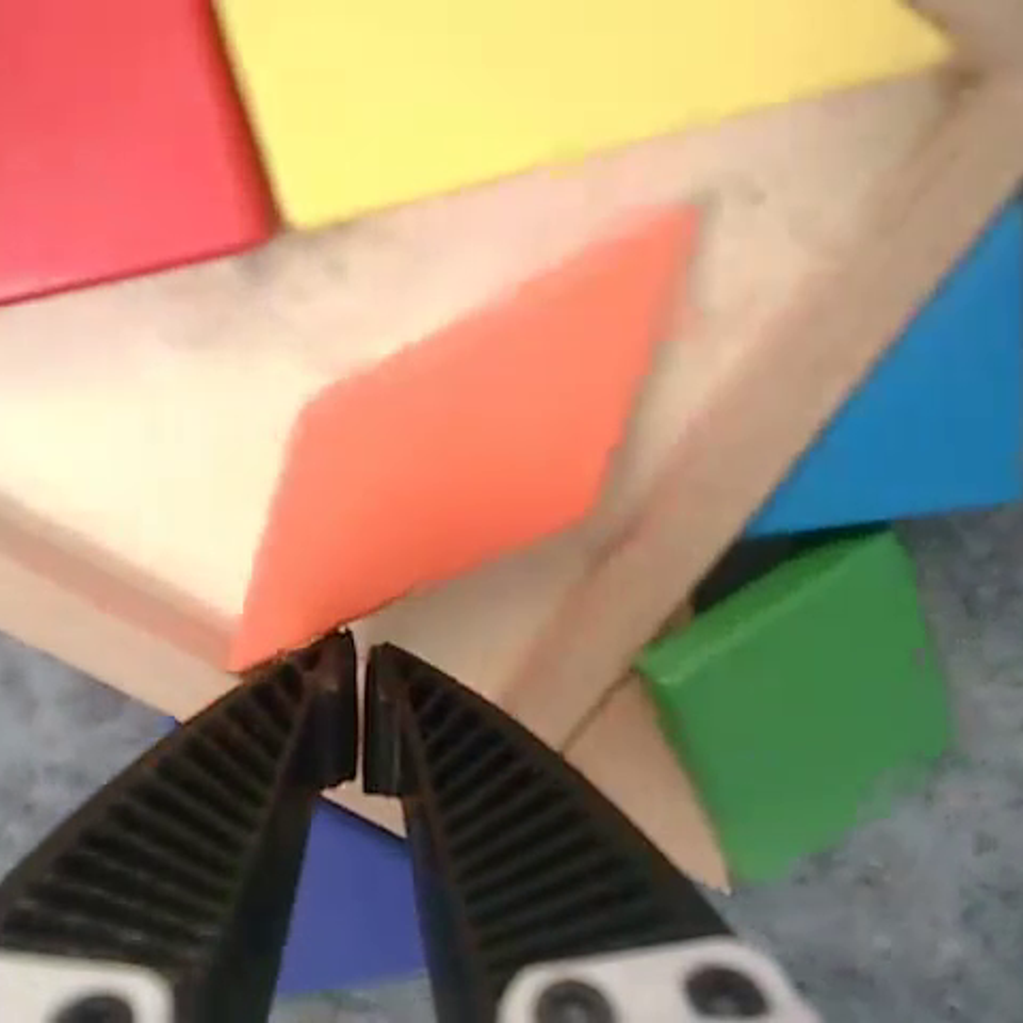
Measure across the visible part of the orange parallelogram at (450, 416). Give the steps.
Actual size ≈ 2.7 cm
Edges: (413, 346), (519, 543)
Size in the image = √((519 - 413)² + (543 - 346)²) = 224 px
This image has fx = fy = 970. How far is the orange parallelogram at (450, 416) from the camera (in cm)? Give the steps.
Distance = focal length · actual size / size in the image = 970 · 2.7 / 224 = 11.7 cm
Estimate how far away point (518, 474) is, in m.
0.115
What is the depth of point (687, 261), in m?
0.111
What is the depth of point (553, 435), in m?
0.115
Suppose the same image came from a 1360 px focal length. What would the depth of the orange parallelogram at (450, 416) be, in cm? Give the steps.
Distance = focal length · actual size / size in the image = 1360 · 2.7 / 224 = 16.4 cm
